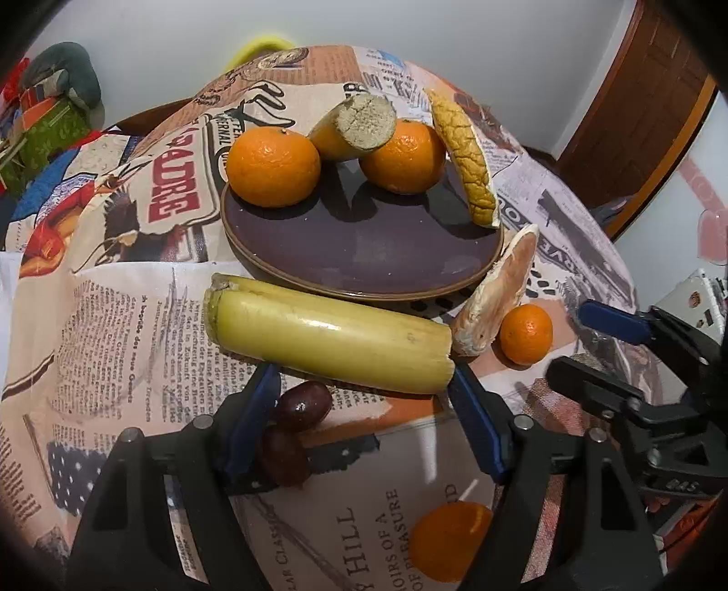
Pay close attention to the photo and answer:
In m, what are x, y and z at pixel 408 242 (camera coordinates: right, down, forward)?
(0.027, -0.032, 0.174)

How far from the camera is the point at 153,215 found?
143 millimetres

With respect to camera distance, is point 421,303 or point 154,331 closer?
point 154,331

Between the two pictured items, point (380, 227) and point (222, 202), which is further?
point (380, 227)

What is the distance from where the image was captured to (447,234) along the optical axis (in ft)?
0.599

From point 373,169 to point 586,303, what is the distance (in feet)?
0.566

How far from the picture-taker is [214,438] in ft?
0.211

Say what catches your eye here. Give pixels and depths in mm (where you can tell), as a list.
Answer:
- wooden door (637,104)
- rind-backed pomelo wedge (464,154): 145 mm
- purple plate (364,254): 162 mm

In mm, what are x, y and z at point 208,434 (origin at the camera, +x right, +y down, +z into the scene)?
(-45, 40, 63)

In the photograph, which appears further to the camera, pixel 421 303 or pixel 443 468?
pixel 421 303

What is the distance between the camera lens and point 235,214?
0.153 meters

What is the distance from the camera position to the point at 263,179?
14.4 centimetres

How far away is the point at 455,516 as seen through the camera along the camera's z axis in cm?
7.5

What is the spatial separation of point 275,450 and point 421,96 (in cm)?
53.1

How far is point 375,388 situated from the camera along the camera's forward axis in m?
0.114

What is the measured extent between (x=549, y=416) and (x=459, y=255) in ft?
0.370

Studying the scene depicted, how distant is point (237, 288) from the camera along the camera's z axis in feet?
0.345
